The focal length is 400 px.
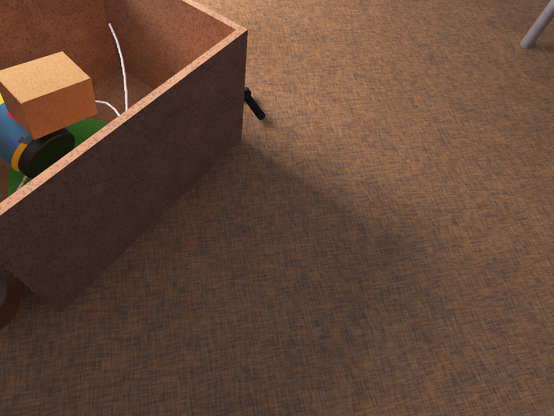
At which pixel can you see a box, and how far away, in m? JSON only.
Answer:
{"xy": [47, 93], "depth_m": 0.457}

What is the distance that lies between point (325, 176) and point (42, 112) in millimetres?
434

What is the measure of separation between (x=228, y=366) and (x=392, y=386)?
219 millimetres

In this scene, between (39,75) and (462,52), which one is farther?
(462,52)

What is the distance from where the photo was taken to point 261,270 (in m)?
0.594

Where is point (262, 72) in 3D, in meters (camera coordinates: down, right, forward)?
(-0.282, -0.030, 0.826)

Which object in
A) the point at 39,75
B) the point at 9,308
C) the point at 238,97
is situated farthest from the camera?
the point at 238,97

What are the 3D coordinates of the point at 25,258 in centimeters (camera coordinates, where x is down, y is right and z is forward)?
(5.3, -26.2, 41.5)

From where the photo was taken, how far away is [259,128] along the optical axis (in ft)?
2.439

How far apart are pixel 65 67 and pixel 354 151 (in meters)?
0.480

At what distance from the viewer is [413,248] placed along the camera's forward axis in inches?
25.37

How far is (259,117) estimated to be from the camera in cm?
73.9

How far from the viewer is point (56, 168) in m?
0.390

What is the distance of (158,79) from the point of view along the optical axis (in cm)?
73.1

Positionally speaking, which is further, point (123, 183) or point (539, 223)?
point (539, 223)

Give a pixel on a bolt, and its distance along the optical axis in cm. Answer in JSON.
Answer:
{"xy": [253, 104], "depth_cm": 74.7}

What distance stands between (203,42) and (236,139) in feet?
0.570

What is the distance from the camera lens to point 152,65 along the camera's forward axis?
0.711m

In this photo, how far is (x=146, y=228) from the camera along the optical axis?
603 millimetres
